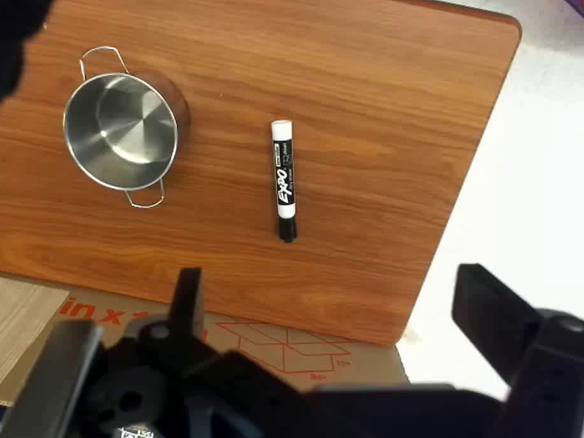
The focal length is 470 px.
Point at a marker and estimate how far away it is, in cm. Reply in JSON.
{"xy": [282, 125], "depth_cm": 42.0}
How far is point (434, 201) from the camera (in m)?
0.454
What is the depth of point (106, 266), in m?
0.513
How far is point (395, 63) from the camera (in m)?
0.406
